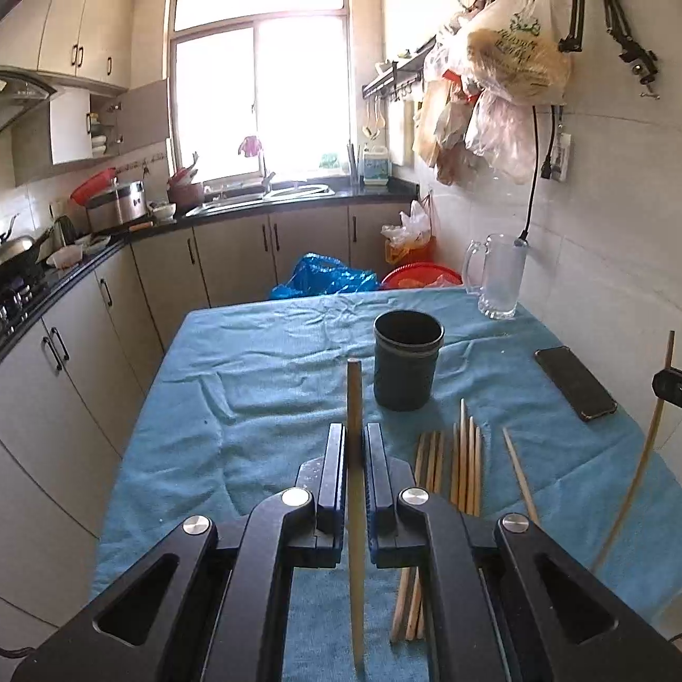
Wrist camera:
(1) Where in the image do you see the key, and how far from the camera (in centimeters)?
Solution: I don't see any key in this image.
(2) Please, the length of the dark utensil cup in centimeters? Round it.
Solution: 13 centimeters.
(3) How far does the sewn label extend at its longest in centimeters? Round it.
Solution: I can't spot any sewn label.
